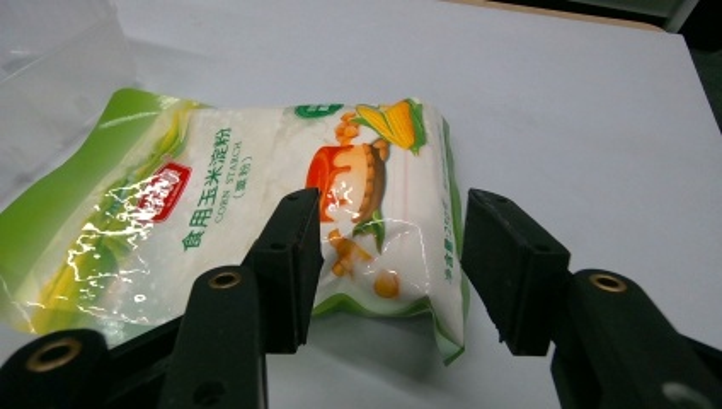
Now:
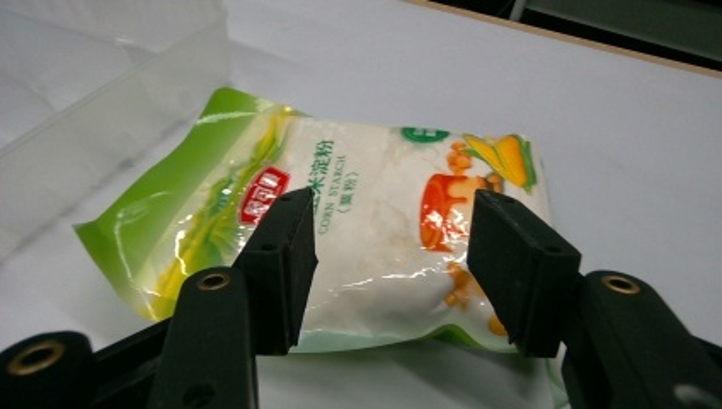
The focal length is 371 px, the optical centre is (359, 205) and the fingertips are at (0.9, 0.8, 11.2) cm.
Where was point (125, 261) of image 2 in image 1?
[2, 276]
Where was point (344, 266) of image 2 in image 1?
[234, 250]
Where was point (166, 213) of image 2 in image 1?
[55, 221]
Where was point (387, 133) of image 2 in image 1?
[281, 114]
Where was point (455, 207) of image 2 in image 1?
[339, 176]
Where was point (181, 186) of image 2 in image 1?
[73, 193]
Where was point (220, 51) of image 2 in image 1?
[118, 51]
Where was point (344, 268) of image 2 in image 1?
[234, 252]
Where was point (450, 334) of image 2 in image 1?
[344, 304]
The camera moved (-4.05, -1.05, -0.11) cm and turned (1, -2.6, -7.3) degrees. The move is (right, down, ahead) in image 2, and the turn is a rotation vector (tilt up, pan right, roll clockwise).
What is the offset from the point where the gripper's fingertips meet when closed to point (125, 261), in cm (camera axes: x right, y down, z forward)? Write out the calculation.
Same point in image 1: (2, 276)
Lens distortion: small
With the camera's turn undone = (2, 276) rotated by (-1, 2.6, 7.3) degrees = (26, 236)
Parallax in x = 26 - 125 = -99 px
Pixels from centre = 26 - 359 = -333 px
Depth = (focal length * move right - pixels from centre * move ahead) / parallax = (371 * (-4.05) - (-333) * (-0.11)) / (-99) = (-1502.55 - 36.63) / (-99) = -1539.18 / (-99) = 15.5 cm
Right of the camera ~ -9.9 cm
Down from the camera ~ 2.4 cm
From the fingertips = (right, down, depth) - fingertips = (-9.9, 2.4, 15.5) - (0.9, 0.8, 11.2) = (-10.8, 1.6, 4.3) cm
Would the fingertips close on that exact spot? no
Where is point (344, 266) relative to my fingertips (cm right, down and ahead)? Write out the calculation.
Same point in image 1: (234, 250)
Lens distortion: small
With the camera's turn undone = (234, 250) rotated by (-1, 2.6, 7.3) degrees = (247, 241)
Parallax in x = 247 - 344 = -97 px
Pixels from centre = 247 - 359 = -112 px
Depth = (focal length * move right - pixels from centre * move ahead) / parallax = (371 * (-4.05) - (-112) * (-0.11)) / (-97) = (-1502.55 - 12.32) / (-97) = -1514.87 / (-97) = 15.6 cm
Right of the camera = (x - centre x) * depth / focal length = (344 - 359) * 15.6 / 371 = -0.6 cm
Down from the camera = (y - centre y) * depth / focal length = (266 - 205) * 15.6 / 371 = 2.6 cm
From the fingertips = (right, down, depth) - fingertips = (-0.6, 2.6, 15.6) - (0.9, 0.8, 11.2) = (-1.5, 1.8, 4.4) cm
Would the fingertips close on that exact spot? no
